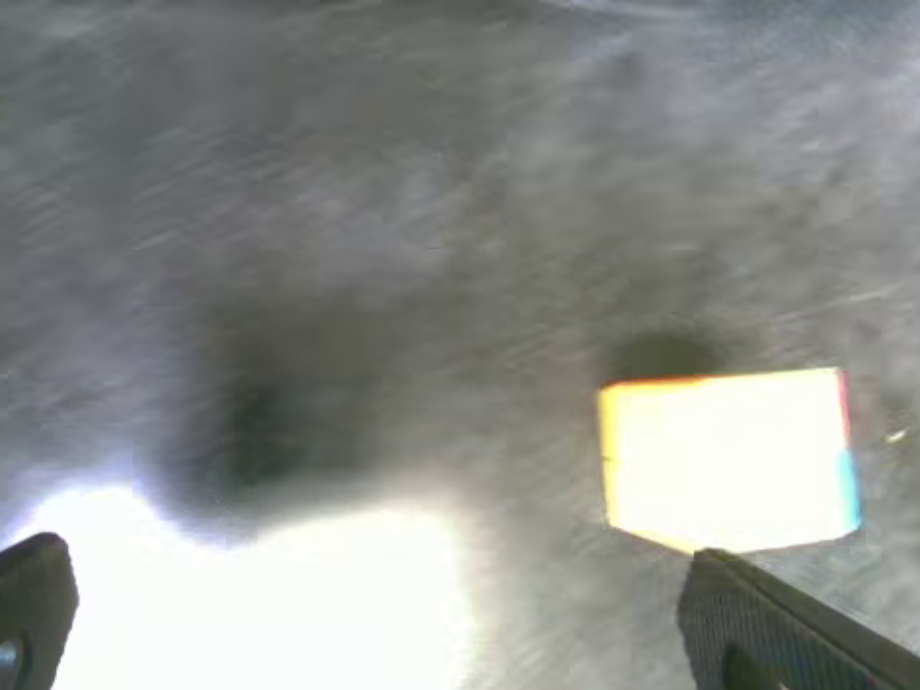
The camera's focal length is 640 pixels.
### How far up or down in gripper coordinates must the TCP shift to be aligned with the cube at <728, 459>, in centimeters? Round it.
down: 4

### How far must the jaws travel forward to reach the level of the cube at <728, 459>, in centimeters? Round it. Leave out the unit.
8

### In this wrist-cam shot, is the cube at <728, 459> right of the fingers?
Yes

